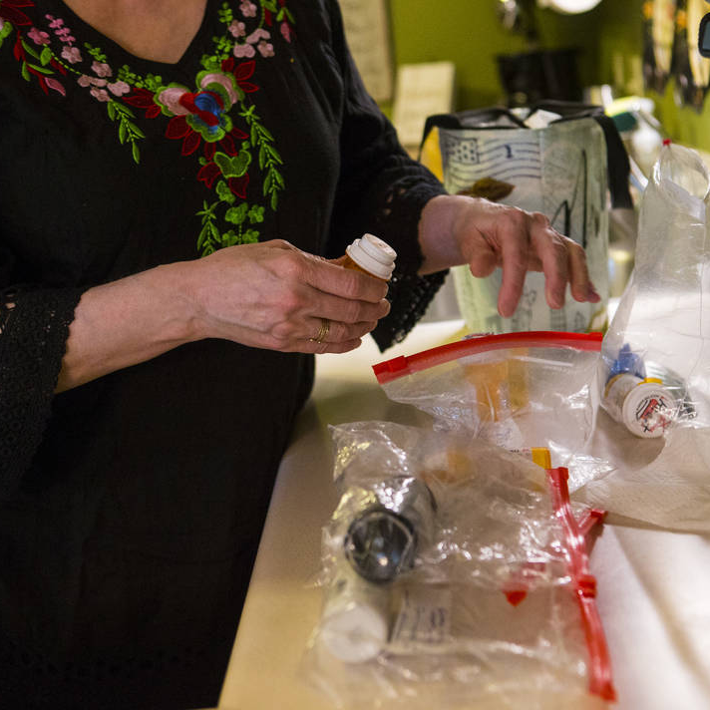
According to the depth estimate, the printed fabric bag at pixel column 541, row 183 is 1.418 meters from the camera.
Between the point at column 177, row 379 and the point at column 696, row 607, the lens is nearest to the point at column 696, row 607.
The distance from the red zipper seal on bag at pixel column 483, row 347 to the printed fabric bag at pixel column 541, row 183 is 0.304 meters.
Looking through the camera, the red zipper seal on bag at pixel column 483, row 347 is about 1.167 meters away.
